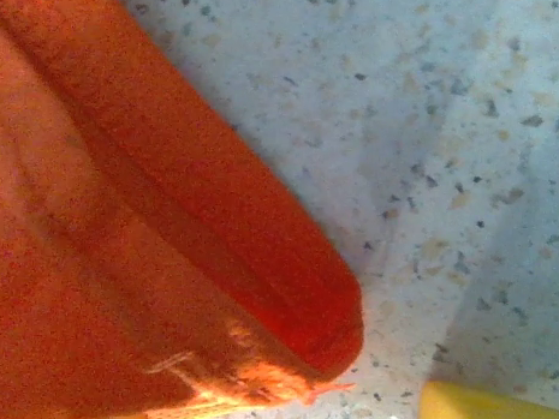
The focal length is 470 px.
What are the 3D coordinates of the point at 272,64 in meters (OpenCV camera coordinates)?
(-0.001, -0.028, 0.091)

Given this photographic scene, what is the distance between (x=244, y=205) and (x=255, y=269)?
12mm

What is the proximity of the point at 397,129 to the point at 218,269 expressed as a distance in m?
0.04

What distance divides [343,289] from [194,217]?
1.26 inches

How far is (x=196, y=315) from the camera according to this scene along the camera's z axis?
8.9cm

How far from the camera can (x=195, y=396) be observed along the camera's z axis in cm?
9.3

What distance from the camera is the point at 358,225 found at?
3.54 inches

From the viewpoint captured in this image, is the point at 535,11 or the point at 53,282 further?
the point at 53,282

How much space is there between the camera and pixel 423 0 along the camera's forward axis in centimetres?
8.1

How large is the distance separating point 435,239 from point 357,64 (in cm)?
3.5

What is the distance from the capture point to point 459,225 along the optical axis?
84mm

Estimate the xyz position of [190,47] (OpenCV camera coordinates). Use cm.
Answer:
(-1.8, -3.2, 9.5)

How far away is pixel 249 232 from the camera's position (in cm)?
9.0

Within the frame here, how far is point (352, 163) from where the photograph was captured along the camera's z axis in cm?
8.9

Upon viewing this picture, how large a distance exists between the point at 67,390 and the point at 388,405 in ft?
0.22

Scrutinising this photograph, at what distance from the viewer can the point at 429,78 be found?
8.3 centimetres

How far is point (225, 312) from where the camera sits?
8.8 cm

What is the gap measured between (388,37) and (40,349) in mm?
94

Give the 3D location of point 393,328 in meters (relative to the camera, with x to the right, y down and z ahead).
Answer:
(0.022, 0.023, 0.091)
